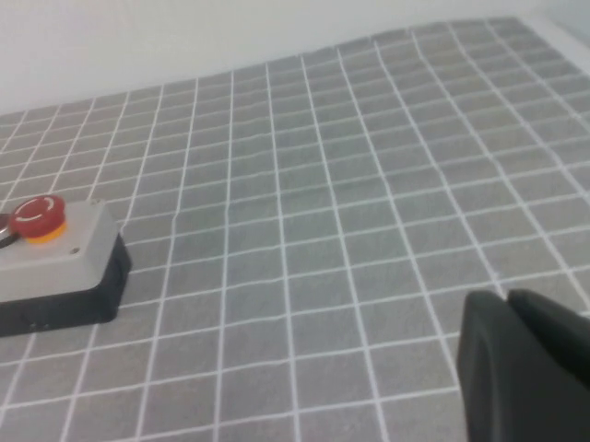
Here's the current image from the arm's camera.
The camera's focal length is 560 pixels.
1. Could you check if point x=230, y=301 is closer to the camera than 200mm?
No
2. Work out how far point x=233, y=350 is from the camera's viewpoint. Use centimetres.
Approx. 37.3cm
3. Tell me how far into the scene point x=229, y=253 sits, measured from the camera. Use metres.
Approx. 0.455m
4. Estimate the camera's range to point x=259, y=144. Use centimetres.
Approx. 58.9cm
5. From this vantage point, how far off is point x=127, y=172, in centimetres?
Approx. 59.2cm
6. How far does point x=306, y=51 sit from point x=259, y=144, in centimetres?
Approx. 23.2cm
